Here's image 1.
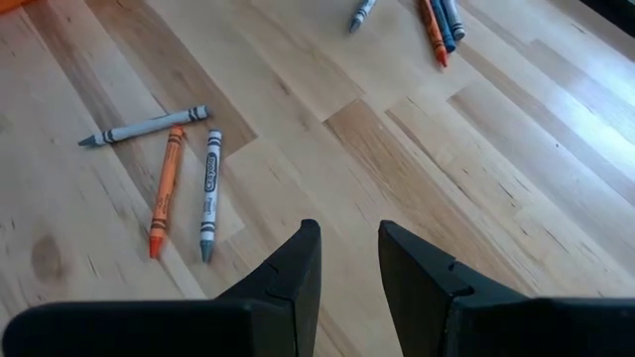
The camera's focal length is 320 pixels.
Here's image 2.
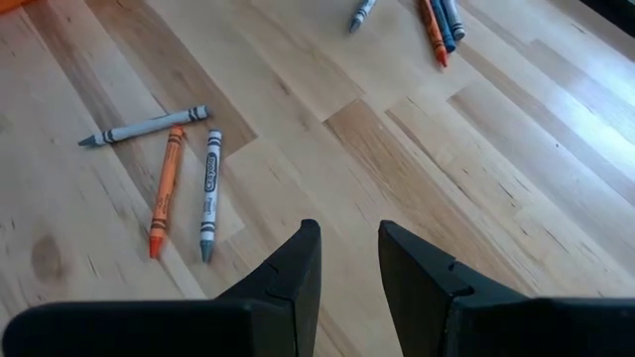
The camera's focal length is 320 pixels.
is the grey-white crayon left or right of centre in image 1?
Left.

